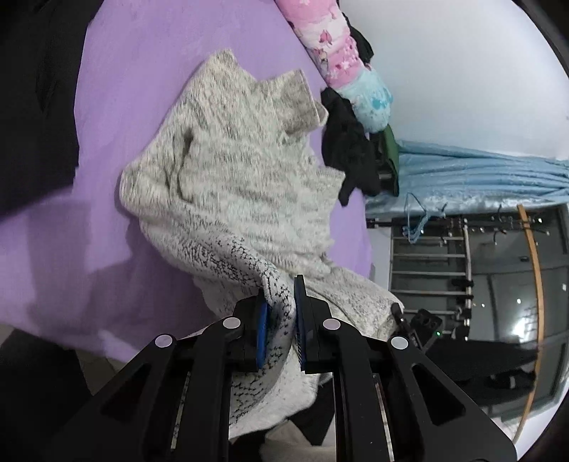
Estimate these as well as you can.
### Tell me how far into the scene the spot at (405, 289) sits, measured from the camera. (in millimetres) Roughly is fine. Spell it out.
One thousand three hundred twenty millimetres.

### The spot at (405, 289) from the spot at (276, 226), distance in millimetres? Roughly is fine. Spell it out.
One thousand three hundred fifty-three millimetres.

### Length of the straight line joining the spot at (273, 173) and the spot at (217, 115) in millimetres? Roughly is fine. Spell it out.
One hundred forty-three millimetres.

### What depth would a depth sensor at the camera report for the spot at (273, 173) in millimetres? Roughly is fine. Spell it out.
Three hundred eighty-two millimetres.

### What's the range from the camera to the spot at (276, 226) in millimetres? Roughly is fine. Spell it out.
Three hundred sixty-two millimetres.

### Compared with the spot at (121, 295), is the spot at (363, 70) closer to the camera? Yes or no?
No.

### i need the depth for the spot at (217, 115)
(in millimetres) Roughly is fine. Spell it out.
Two hundred eighty-six millimetres.

